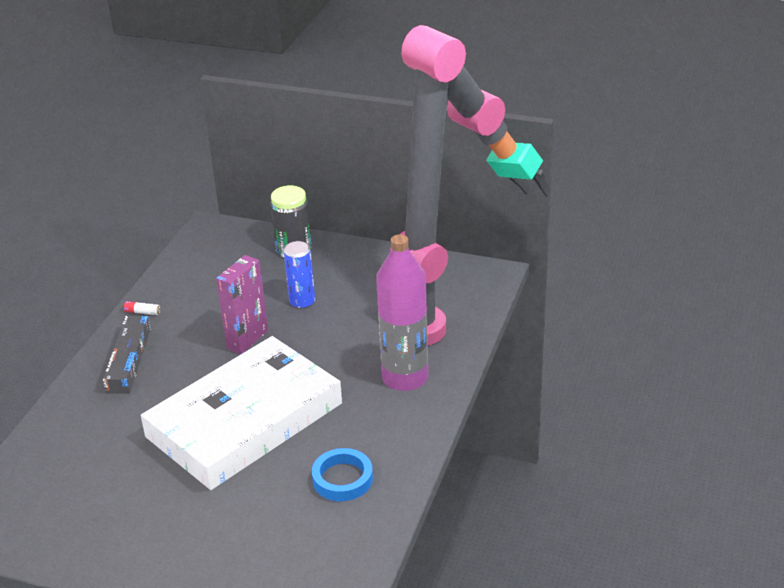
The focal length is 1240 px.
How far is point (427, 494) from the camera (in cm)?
210.1
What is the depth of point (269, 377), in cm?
227.5
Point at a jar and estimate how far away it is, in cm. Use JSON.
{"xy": [290, 217], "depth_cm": 260.2}
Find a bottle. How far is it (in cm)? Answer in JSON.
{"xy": [403, 318], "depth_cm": 221.3}
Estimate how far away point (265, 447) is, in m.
2.18
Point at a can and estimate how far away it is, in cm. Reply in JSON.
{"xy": [299, 274], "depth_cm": 247.5}
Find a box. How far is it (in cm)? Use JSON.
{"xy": [241, 411], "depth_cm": 220.5}
